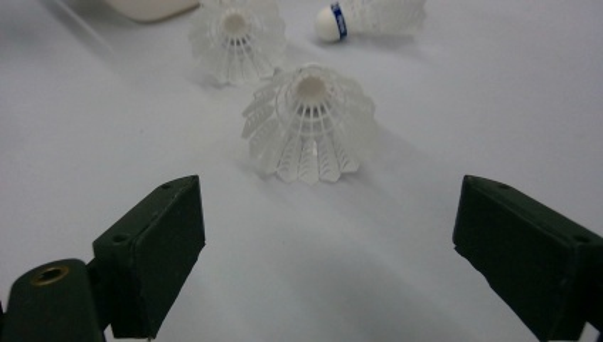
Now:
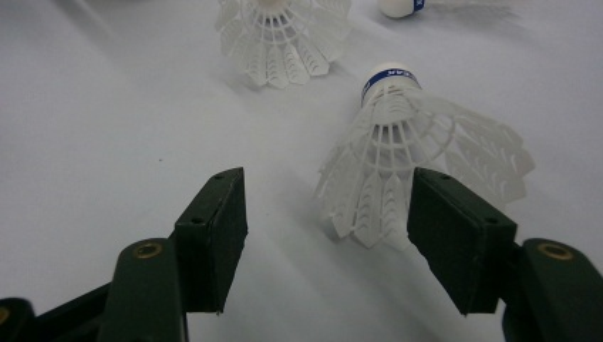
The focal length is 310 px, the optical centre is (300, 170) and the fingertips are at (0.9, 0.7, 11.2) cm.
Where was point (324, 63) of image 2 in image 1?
[271, 69]
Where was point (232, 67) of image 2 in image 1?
[202, 71]
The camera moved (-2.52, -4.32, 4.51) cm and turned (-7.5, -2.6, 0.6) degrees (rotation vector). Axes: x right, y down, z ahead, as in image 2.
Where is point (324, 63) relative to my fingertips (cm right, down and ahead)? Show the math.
In image 1: (271, 69)
Lens distortion: small
Corrected for the turn = (271, 69) rotated by (7.5, 2.6, -0.6) degrees = (283, 23)
Disparity in x = 283 - 324 = -41 px
Pixels from centre = 283 - 300 = -17 px
Depth = (focal length * move right - pixels from centre * move ahead) / disparity = (310 * (-2.52) - (-17) * 4.51) / (-41) = (-781.2 - (-76.67)) / (-41) = -704.53 / (-41) = 17.2 cm
Right of the camera = (x - centre x) * depth / focal length = (324 - 300) * 17.2 / 310 = 1.3 cm
Down from the camera = (y - centre y) * depth / focal length = (63 - 170) * 17.2 / 310 = -5.9 cm
From the fingertips = (right, down, depth) - fingertips = (1.3, -5.9, 17.2) - (0.9, 0.7, 11.2) = (0.4, -6.6, 6.0) cm
Would closing now pinch that exact spot? no
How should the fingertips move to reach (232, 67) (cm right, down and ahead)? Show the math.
In image 1: (202, 71)
Lens distortion: small
Corrected for the turn = (202, 71) rotated by (7.5, 2.6, -0.6) degrees = (211, 27)
Disparity in y = 27 - 67 = -40 px
Pixels from centre = 27 - 170 = -143 px
Depth = (focal length * move down - pixels from centre * move ahead) / disparity = (310 * (-4.32) - (-143) * 4.51) / (-40) = (-1339.2 - (-644.93)) / (-40) = -694.27 / (-40) = 17.4 cm
Right of the camera = (x - centre x) * depth / focal length = (232 - 300) * 17.4 / 310 = -3.8 cm
Down from the camera = (y - centre y) * depth / focal length = (67 - 170) * 17.4 / 310 = -5.8 cm
From the fingertips = (right, down, depth) - fingertips = (-3.8, -5.8, 17.4) - (0.9, 0.7, 11.2) = (-4.7, -6.5, 6.2) cm
Would closing now pinch that exact spot? no
